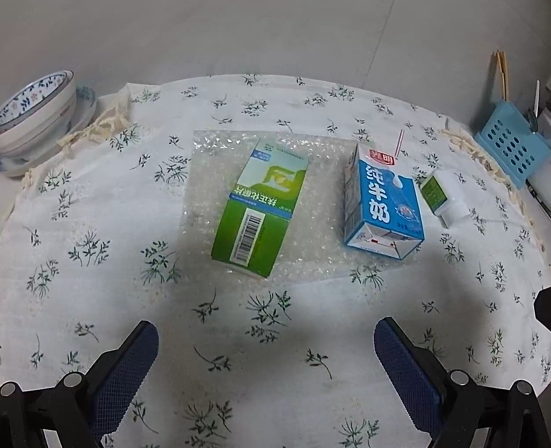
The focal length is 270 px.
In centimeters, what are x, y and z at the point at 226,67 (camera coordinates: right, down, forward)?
(-7.3, -24.8, 37.0)

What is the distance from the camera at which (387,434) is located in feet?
0.515

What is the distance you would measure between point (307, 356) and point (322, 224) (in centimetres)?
12.5

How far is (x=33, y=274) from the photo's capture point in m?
0.180

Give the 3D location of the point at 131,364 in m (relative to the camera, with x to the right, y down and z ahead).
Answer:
(-0.052, 0.050, 0.078)

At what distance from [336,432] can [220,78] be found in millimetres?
466

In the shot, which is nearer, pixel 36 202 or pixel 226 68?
pixel 36 202

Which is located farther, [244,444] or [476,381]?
[476,381]

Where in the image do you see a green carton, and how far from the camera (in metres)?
(261, 213), 0.191 metres

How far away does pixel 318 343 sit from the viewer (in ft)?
0.644

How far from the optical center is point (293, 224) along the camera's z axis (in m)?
0.253

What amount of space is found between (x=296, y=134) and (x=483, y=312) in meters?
0.310

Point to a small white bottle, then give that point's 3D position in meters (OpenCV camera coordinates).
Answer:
(443,197), at (0.201, -0.036, 0.278)

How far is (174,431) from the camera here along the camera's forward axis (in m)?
0.141

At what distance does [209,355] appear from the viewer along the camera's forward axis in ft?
0.589

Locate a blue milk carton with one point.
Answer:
[384, 206]

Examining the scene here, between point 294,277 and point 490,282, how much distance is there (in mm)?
263

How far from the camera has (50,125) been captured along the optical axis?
225mm

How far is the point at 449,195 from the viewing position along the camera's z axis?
0.892 ft

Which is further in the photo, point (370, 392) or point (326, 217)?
point (326, 217)
